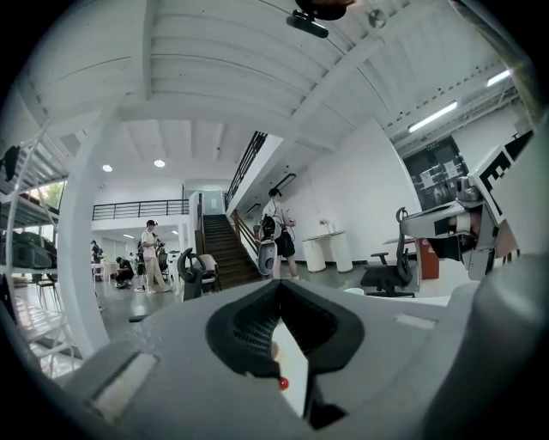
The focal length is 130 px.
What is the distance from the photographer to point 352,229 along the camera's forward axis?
2.239 m

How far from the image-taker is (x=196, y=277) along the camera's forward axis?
0.529 metres

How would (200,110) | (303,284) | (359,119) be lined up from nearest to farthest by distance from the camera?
(303,284)
(200,110)
(359,119)

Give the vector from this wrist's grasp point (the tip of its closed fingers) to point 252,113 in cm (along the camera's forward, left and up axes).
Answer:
(128.6, 31.4, 136.8)

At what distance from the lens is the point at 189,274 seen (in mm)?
513

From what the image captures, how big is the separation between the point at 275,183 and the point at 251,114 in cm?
244.8

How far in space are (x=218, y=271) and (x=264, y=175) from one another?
217.8 centimetres

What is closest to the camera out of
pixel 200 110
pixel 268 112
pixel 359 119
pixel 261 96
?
pixel 200 110

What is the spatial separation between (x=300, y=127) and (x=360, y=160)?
123.8 centimetres

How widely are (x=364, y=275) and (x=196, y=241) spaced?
2.914 metres

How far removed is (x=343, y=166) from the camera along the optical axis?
2.335 meters

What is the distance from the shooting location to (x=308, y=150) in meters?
2.607

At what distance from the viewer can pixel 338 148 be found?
2.375 m

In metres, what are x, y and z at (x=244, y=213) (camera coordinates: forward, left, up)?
(4.762, 1.181, 0.095)

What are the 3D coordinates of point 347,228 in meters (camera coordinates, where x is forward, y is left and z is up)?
(2.332, -1.393, -0.237)

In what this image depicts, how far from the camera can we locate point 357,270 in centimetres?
195.0

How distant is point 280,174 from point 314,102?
2.136 metres

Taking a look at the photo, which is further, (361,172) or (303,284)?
(361,172)

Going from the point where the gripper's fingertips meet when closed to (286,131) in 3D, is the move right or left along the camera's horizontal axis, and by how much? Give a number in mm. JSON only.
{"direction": "right", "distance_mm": 135}

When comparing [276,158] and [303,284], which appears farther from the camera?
[276,158]

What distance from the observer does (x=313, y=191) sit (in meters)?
3.036

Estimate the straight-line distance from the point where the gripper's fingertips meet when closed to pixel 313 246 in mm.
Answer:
2736

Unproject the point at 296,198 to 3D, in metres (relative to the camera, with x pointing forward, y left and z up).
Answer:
(3.542, -0.554, 0.476)

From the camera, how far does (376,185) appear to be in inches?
72.52

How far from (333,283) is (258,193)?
3.330 meters

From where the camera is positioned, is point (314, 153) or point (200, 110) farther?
point (314, 153)

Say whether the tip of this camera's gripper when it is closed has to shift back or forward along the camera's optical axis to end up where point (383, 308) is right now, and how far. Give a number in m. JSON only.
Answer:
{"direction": "back", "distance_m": 0.065}
